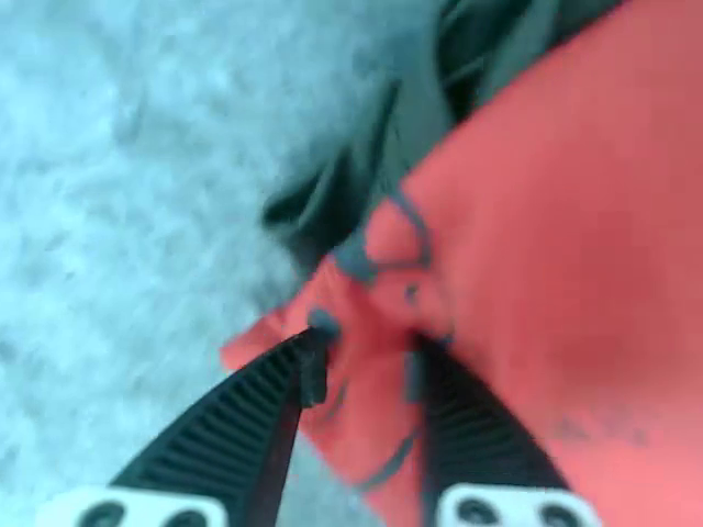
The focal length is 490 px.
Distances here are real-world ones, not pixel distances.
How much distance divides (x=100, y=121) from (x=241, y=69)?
0.037 metres

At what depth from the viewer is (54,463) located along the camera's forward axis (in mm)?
191

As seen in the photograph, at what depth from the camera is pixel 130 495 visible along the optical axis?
7.4cm

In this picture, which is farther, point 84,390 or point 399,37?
point 84,390

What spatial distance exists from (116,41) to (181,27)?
0.59 inches

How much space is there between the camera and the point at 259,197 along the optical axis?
126 mm

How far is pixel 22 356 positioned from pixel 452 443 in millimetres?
144

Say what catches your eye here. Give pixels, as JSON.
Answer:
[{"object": "green shirt", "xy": [439, 99]}]

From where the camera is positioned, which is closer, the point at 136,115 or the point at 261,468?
the point at 261,468

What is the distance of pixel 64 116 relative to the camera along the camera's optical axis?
0.117 meters

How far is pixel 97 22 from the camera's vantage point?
10.6 centimetres

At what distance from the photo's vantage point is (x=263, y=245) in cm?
13.4

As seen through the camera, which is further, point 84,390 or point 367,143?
point 84,390

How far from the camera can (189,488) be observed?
80 millimetres

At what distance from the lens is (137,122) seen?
0.117m

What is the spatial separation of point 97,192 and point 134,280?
0.027m

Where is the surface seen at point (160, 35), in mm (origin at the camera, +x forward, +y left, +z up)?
(107, 43, 49)

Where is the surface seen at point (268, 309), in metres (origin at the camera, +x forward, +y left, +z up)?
(0.144, 0.027, -0.013)
